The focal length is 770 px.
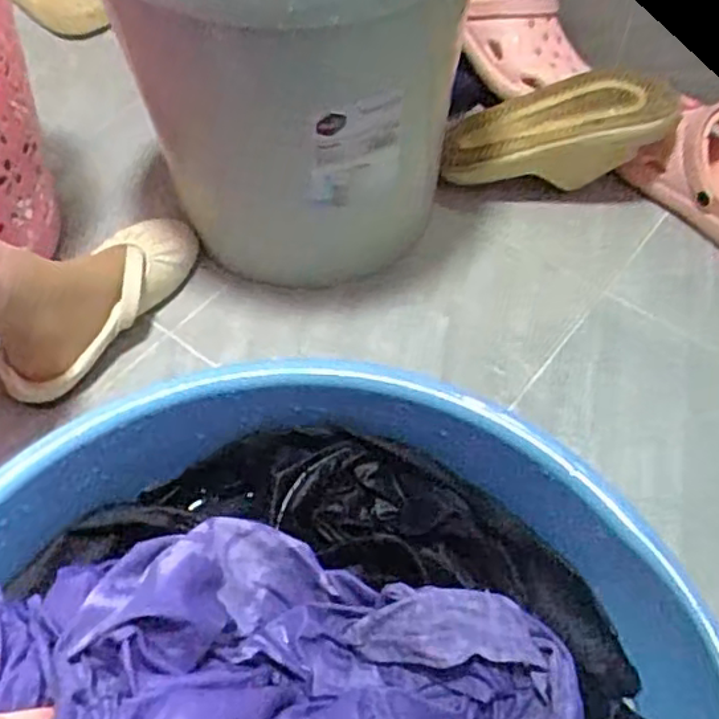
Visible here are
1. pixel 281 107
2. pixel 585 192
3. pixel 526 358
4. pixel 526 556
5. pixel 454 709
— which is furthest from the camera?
pixel 585 192

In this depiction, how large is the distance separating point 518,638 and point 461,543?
0.251ft

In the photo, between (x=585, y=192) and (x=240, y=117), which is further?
(x=585, y=192)

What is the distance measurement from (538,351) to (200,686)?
1.511ft

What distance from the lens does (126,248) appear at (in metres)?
0.758

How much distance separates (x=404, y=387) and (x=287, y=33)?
0.255m

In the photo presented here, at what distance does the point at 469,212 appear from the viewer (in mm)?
879

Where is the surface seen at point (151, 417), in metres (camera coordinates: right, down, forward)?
(-0.140, 0.039, 0.521)

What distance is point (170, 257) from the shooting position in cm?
76.9

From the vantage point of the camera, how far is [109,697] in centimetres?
40.9

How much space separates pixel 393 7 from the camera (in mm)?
538

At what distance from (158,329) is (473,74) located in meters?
0.488

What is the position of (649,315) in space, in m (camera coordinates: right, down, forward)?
(0.290, -0.044, 0.772)

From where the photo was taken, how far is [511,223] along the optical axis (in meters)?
0.872

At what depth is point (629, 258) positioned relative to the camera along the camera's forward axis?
0.828m

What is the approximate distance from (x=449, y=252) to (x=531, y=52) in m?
0.296

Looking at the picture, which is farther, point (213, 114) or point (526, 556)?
point (213, 114)

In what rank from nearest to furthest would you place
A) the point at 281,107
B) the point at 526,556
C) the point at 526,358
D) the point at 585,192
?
1. the point at 526,556
2. the point at 281,107
3. the point at 526,358
4. the point at 585,192

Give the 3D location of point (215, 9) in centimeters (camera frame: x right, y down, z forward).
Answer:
(-9.6, -23.2, 50.9)

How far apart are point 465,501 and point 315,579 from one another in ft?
0.380

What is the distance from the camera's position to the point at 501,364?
743mm

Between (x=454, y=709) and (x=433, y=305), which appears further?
(x=433, y=305)

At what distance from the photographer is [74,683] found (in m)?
0.403
